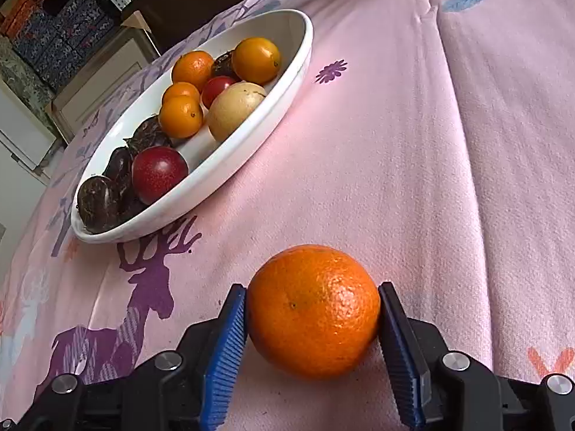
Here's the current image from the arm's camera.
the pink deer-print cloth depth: 128 mm
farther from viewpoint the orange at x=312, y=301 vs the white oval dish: the white oval dish
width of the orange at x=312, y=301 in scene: 40 mm
